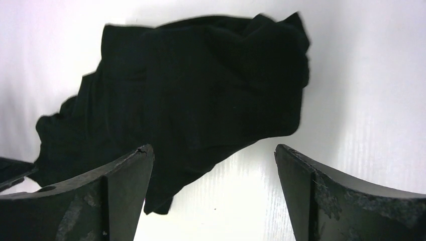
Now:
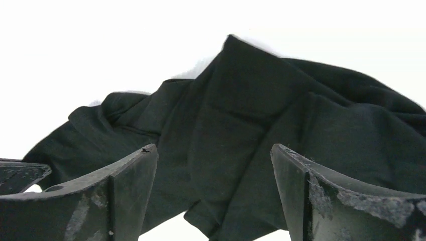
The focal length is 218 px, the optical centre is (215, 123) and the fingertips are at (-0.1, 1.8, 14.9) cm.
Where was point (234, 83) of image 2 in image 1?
[120, 55]
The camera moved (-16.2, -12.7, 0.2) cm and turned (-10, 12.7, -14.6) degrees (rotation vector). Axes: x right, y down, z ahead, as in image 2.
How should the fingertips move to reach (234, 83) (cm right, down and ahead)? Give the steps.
Match in image 1: (120, 55)
Lens distortion: small
Corrected for the turn = (120, 55) rotated by (10, -12.7, 14.6) degrees = (75, -37)
Parallax in x = 75 - 234 = -159 px
Pixels from centre = 75 - 215 = -140 px
Depth = (focal length * move right - pixels from centre * move ahead) / parallax = (218 * (-16.2) - (-140) * 0.2) / (-159) = (-3531.6 - (-28)) / (-159) = -3503.6 / (-159) = 22.0 cm
Right of the camera = (x - centre x) * depth / focal length = (234 - 215) * 22.0 / 218 = 1.9 cm
Down from the camera = (y - centre y) * depth / focal length = (83 - 123) * 22.0 / 218 = -4.0 cm
Offset = (right, down, depth) - fingertips = (1.9, -4.0, 22.0) - (-0.1, 1.8, 14.9) = (2.0, -5.8, 7.1) cm
Between the fingers? no
